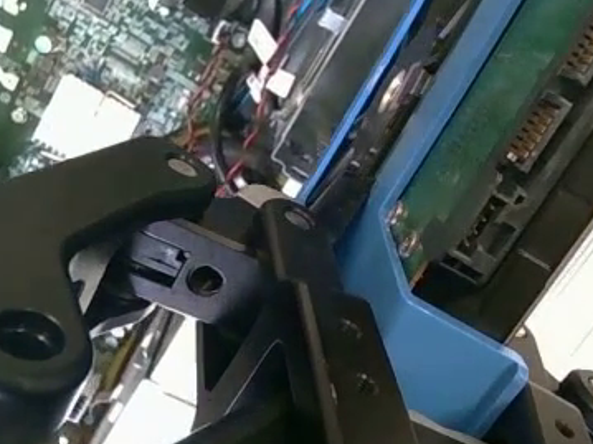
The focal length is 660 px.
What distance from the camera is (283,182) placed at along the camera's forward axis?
26.4 centimetres

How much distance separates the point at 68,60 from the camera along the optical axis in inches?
15.12

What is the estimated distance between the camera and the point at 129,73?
386 mm

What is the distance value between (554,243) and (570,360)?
439 millimetres

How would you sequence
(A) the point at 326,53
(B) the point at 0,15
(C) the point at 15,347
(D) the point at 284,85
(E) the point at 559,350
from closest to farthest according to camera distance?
(C) the point at 15,347 → (A) the point at 326,53 → (D) the point at 284,85 → (B) the point at 0,15 → (E) the point at 559,350

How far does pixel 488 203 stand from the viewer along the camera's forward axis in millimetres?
112

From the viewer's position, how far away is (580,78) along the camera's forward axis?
0.103m

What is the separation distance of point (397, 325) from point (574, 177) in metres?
0.039

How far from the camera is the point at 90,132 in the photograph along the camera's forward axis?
392mm

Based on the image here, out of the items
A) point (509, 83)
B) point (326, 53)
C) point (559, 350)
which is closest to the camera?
point (509, 83)

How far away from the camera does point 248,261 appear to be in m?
0.112

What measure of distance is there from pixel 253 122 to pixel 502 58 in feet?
0.750

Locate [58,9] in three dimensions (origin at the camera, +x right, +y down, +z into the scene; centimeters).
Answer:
(-12.9, -11.6, 37.6)

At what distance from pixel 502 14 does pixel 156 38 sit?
11.43 inches

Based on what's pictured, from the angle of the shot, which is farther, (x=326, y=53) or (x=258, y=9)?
(x=258, y=9)

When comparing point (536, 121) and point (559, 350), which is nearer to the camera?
point (536, 121)

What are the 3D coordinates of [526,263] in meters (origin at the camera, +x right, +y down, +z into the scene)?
(0.040, 0.007, 0.111)

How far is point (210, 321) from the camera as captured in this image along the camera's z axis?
0.368 feet

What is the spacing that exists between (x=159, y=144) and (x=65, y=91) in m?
0.294

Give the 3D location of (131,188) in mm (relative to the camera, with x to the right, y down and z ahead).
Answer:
(-25, -5, 102)

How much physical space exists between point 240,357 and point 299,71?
230 millimetres

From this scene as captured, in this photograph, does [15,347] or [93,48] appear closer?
[15,347]

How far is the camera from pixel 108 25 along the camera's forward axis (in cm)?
37.8
